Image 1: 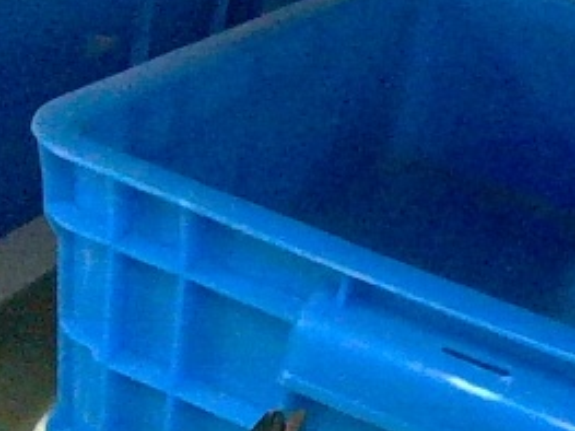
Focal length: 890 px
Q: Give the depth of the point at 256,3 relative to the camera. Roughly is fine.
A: 725 mm
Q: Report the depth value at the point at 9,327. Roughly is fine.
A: 444 mm
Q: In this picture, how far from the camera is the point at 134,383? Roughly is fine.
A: 312 mm
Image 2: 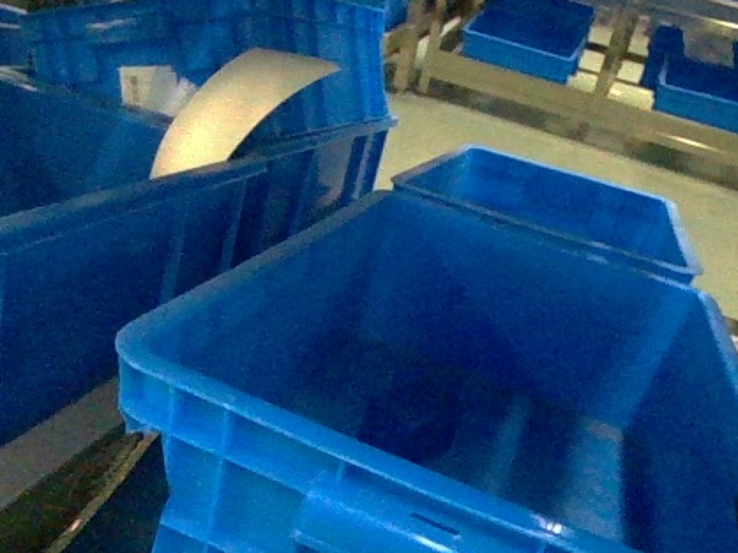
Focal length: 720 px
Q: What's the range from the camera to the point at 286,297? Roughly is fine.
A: 492 mm
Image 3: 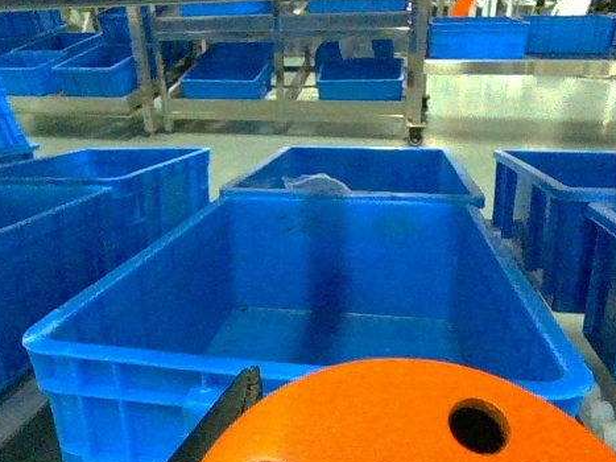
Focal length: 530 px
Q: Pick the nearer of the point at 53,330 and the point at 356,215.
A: The point at 53,330
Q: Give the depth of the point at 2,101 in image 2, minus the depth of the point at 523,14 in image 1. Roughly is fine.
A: 155 mm
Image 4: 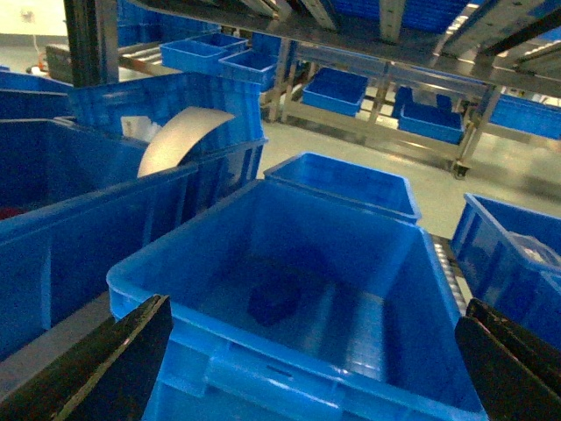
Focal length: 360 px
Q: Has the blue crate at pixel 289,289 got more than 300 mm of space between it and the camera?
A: Yes
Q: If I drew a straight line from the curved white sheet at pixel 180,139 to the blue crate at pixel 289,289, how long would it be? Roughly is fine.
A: 333 mm
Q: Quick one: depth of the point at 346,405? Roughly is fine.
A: 249 mm
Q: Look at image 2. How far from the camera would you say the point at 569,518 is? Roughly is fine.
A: 545 mm
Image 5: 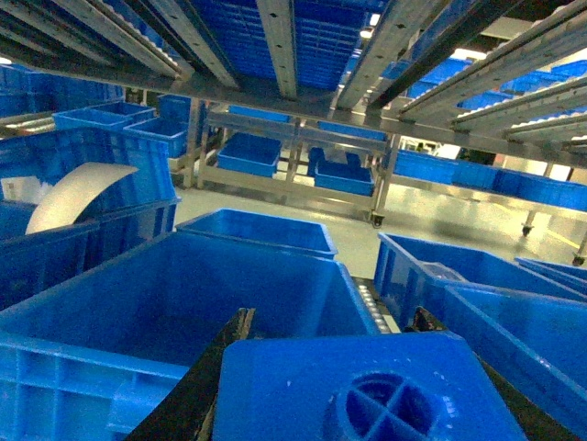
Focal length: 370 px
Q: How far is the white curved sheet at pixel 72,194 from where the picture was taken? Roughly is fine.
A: 611 mm
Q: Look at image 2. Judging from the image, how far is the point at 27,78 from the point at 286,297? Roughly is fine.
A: 490 mm
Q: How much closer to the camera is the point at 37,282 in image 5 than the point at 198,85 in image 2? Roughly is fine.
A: 260 mm
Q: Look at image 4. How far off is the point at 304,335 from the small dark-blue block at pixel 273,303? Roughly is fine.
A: 76 mm
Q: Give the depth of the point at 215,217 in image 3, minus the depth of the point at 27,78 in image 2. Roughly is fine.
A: -150 mm
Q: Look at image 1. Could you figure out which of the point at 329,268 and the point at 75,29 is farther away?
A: The point at 75,29
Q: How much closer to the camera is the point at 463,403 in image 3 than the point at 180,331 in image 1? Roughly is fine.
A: 209 mm
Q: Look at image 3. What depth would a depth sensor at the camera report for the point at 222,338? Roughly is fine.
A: 646 mm
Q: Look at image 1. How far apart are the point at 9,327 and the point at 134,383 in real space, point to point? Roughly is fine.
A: 155 mm
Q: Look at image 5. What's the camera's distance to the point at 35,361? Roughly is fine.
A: 248 mm
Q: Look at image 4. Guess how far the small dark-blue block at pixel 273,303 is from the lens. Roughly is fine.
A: 509 mm
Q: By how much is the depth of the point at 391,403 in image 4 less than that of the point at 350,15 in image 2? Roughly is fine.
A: 698 mm
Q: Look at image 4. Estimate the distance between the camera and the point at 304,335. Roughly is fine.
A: 534 mm
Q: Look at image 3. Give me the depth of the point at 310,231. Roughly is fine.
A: 687 mm
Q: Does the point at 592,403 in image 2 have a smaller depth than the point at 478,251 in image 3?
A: No
